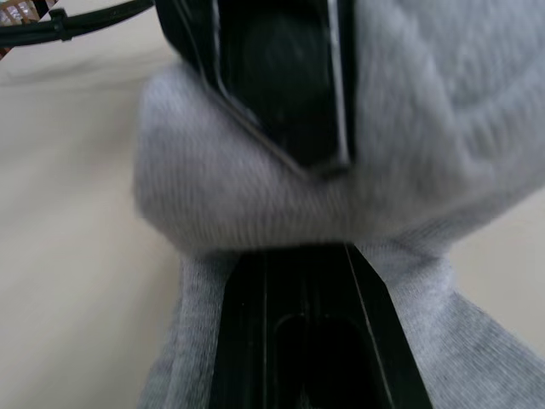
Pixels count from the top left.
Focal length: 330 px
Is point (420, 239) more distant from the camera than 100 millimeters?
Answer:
nope
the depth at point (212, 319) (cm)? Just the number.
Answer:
7.0
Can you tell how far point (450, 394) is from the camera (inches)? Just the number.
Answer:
2.8
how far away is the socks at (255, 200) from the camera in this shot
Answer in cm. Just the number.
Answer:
5.3
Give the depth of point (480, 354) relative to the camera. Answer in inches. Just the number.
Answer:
2.8
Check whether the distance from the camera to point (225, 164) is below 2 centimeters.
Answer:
nope
